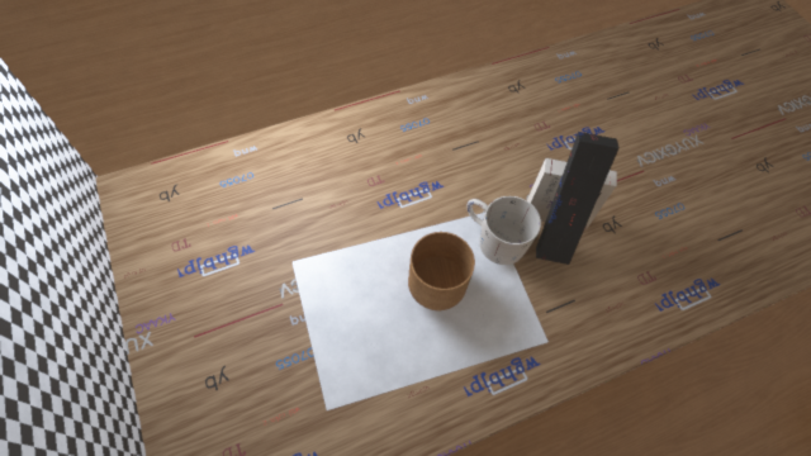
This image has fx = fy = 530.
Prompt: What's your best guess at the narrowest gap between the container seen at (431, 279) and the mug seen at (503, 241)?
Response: 0.046 meters

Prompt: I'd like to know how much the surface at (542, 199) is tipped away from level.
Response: 90 deg

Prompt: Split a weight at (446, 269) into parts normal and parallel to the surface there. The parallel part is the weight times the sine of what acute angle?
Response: 0 deg

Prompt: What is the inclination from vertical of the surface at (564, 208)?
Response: 21 deg

